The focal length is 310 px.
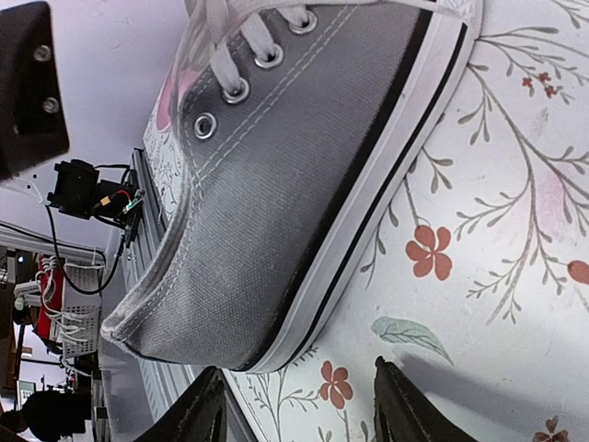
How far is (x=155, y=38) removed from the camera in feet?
1.844

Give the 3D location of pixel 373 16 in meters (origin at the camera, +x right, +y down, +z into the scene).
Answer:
(0.025, -0.065, 0.083)

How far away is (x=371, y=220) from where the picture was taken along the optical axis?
0.345 ft

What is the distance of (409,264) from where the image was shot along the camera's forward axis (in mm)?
98

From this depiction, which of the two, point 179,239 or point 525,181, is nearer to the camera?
point 525,181

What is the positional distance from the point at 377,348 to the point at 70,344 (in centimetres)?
86.5

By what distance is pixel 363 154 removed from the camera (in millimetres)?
91

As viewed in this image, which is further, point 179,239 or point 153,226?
point 153,226

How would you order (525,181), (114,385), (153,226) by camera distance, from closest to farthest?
(525,181)
(153,226)
(114,385)

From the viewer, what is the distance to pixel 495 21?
0.271 feet

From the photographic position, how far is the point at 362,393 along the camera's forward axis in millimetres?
100

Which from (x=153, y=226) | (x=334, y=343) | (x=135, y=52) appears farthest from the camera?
(x=135, y=52)

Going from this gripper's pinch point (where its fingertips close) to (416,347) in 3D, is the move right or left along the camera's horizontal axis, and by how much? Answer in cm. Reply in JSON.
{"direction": "right", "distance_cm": 3.7}

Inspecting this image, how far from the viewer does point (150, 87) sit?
61.3cm

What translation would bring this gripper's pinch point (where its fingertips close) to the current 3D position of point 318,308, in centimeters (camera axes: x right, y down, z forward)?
(0.7, -2.0, 1.7)

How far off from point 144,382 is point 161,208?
20.3cm

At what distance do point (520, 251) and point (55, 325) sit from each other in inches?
35.18

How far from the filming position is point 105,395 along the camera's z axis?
0.545 meters

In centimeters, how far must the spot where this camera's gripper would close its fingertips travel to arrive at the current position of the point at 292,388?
4.1

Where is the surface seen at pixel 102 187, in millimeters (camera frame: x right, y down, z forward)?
(-321, -53, 452)

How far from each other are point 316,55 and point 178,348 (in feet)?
0.372

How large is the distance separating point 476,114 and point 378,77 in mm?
35

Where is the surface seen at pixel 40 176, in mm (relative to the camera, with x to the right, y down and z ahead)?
(-391, -66, 366)

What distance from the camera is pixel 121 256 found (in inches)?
19.70

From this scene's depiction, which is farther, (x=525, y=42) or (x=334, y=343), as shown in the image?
(x=334, y=343)

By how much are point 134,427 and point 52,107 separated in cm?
41.8

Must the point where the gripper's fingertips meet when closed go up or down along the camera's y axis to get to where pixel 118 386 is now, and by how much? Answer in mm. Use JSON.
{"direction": "down", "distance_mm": 231}
